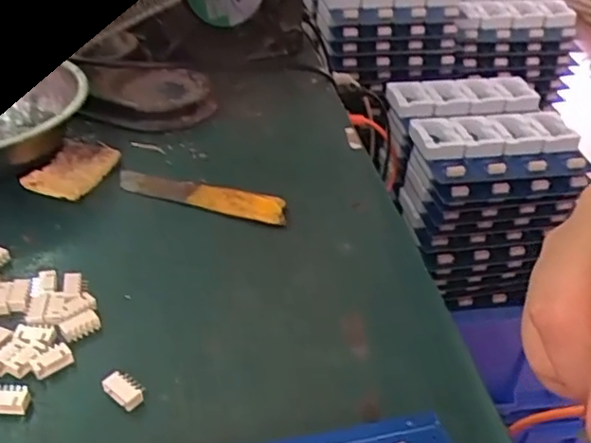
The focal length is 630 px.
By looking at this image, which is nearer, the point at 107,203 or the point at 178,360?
the point at 178,360

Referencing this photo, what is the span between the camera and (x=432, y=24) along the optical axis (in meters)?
0.758

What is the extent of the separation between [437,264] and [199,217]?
1.290 ft

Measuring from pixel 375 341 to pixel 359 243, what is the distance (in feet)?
0.209

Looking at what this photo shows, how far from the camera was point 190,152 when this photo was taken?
0.386 meters

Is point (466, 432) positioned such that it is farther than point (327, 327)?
No

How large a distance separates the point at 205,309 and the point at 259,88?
218mm

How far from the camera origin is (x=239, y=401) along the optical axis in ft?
0.788

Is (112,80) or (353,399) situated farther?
(112,80)

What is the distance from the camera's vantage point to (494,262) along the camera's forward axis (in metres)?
0.671

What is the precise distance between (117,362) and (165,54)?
0.293 metres

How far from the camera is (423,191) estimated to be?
0.659 m

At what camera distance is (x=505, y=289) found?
0.715m

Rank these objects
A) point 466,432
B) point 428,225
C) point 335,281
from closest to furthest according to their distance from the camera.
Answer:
point 466,432 → point 335,281 → point 428,225

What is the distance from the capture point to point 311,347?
0.868 feet

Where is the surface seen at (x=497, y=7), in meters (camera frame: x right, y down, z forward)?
(0.272, -0.289, 0.841)

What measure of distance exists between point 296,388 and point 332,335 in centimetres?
3.2

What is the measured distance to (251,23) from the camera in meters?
0.477

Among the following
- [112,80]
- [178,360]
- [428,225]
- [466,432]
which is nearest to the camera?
[466,432]

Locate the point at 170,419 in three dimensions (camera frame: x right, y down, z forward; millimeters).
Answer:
(-47, 75, 235)

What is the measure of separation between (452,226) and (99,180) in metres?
0.392

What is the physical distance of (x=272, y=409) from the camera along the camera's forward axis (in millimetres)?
239

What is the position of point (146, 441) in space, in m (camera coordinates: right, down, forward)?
(-0.055, 0.080, 0.229)
